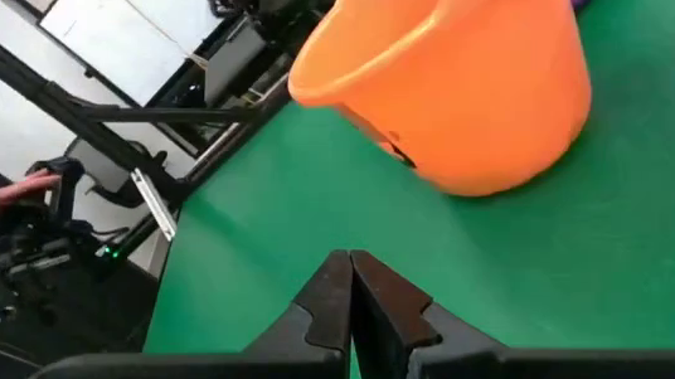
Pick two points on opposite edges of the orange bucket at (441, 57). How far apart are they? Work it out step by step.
Real span ≈ 16.7 cm
Edges: (290, 83), (589, 83)
Apparent span = 589 − 290 = 299 px
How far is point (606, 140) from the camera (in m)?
0.23
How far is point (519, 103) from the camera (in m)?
0.20
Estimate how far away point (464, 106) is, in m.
0.20
